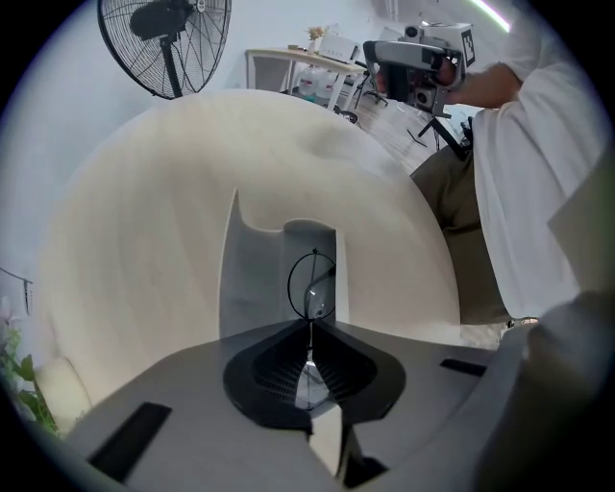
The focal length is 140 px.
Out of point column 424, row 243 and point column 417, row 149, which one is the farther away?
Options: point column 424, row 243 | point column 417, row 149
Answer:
point column 417, row 149
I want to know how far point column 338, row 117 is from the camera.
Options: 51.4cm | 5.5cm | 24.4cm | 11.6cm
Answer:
24.4cm
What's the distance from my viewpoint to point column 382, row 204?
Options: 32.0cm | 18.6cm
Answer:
18.6cm
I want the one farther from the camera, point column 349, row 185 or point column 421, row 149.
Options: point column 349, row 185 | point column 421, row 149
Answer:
point column 421, row 149
